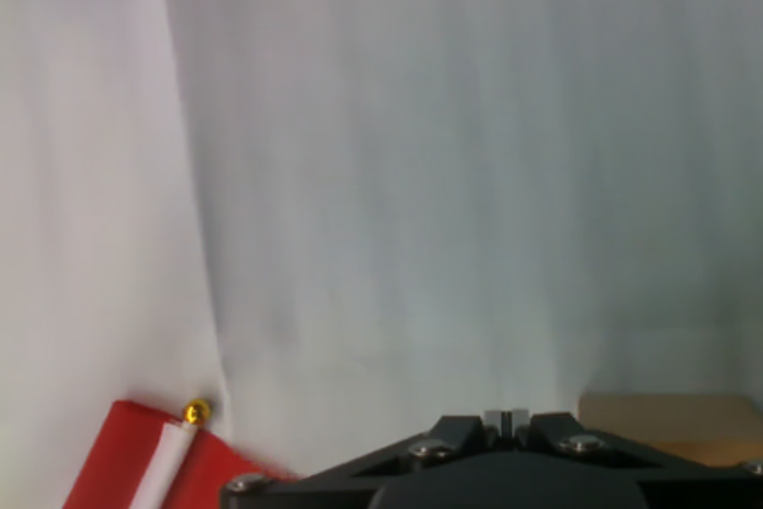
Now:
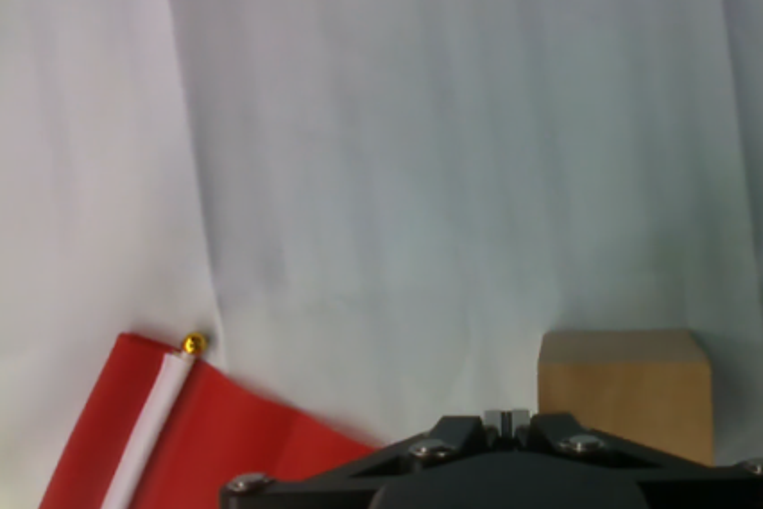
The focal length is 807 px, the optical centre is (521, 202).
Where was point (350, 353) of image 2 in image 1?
[369, 421]
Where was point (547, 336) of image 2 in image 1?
[583, 398]
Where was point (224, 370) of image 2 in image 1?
[229, 441]
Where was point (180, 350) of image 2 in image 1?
[181, 419]
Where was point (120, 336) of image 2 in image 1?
[115, 403]
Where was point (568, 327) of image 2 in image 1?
[607, 391]
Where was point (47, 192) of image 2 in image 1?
[36, 243]
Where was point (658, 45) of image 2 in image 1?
[712, 74]
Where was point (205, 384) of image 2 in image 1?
[208, 457]
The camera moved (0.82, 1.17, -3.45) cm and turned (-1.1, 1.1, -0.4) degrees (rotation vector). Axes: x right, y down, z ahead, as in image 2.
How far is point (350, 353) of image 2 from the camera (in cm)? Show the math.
Same point in image 1: (369, 421)
Lens distortion: small
Corrected for the turn = (369, 421) rotated by (1.1, -1.1, 0.4) degrees = (352, 404)
Disparity in y = 404 - 353 = 51 px
Pixels from centre = 404 - 202 = 202 px
Depth = (focal length * move down - pixels from centre * move ahead) / disparity = (807 * 1.17 - 202 * (-3.45)) / 51 = (944.19 - (-696.9)) / 51 = 1641.09 / 51 = 32.2 cm
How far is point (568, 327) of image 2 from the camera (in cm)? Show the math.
Same point in image 1: (607, 391)
Lens distortion: small
Corrected for the turn = (607, 391) rotated by (1.1, -1.1, 0.4) degrees = (590, 375)
Disparity in y = 375 - 327 = 48 px
Pixels from centre = 375 - 202 = 173 px
Depth = (focal length * move down - pixels from centre * move ahead) / disparity = (807 * 1.17 - 173 * (-3.45)) / 48 = (944.19 - (-596.85)) / 48 = 1541.04 / 48 = 32.1 cm
